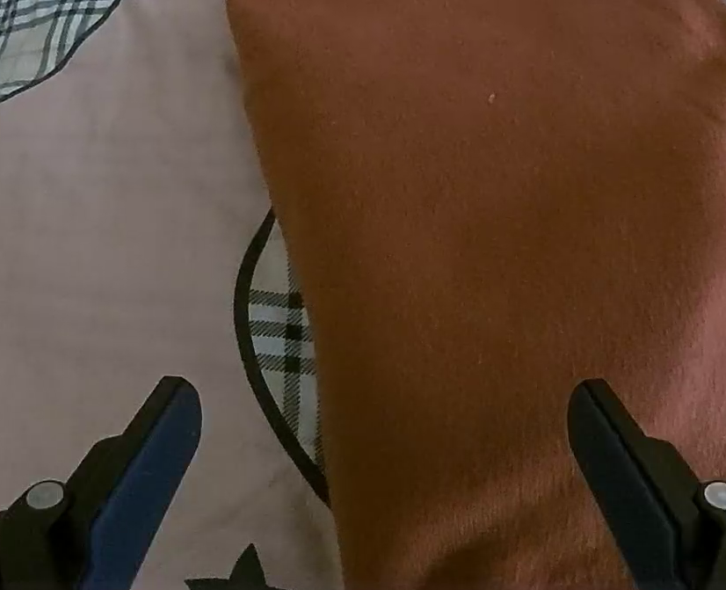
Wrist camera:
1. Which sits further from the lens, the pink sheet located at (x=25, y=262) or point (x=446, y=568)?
The pink sheet located at (x=25, y=262) sits farther back.
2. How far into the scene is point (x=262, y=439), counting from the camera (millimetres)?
190 millimetres.
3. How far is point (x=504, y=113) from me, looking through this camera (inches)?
Point (x=504, y=113) sits about 7.2 inches away.
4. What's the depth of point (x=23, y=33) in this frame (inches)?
That's 11.1 inches.
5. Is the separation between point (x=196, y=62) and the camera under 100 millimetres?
Nope.
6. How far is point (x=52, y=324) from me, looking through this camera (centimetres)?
It's about 21.1 centimetres away.
